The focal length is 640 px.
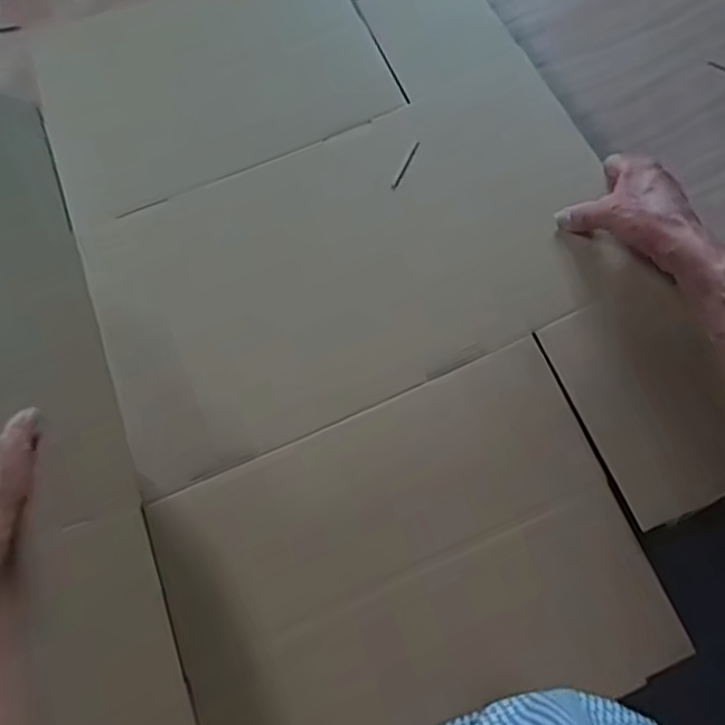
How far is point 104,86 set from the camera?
2.392ft

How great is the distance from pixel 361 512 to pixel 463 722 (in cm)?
17.3

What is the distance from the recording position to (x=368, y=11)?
2.352 feet

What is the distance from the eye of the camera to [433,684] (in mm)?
578

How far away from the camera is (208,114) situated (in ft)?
2.413

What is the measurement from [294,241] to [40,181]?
296mm

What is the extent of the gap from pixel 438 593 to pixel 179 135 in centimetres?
55.6

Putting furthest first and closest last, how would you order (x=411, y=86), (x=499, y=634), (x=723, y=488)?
(x=411, y=86) > (x=499, y=634) > (x=723, y=488)

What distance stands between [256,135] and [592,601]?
0.576 meters

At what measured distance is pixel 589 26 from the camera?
2.505 ft

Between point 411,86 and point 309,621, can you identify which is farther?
point 411,86

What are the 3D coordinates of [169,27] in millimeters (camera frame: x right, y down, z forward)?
(-239, -419, 751)

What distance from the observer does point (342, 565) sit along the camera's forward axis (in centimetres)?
59.8

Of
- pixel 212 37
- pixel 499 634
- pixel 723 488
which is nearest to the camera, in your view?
pixel 723 488

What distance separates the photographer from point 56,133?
70.4 cm

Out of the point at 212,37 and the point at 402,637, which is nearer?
the point at 402,637

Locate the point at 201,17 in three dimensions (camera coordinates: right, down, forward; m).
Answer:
(-0.200, -0.435, 0.754)

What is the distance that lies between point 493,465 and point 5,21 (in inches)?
29.94

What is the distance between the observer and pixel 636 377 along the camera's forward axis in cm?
57.1

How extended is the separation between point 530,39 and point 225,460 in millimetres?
600

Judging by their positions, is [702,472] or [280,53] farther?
[280,53]

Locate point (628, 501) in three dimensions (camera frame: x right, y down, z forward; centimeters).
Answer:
(22.3, 11.0, 55.3)

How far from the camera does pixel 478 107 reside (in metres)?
0.647
